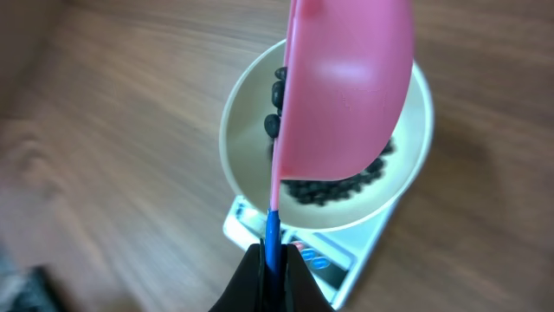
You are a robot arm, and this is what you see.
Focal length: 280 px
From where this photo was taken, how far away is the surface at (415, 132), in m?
Depth: 0.214 metres.

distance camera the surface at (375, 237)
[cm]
Its depth is about 25.9 centimetres.

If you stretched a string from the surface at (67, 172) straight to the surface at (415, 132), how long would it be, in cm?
My estimate is 58.5 centimetres.

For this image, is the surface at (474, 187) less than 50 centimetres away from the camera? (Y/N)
Y.

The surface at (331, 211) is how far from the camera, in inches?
The camera is 9.5 inches from the surface at (331, 211).

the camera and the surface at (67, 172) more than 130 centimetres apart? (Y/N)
N.

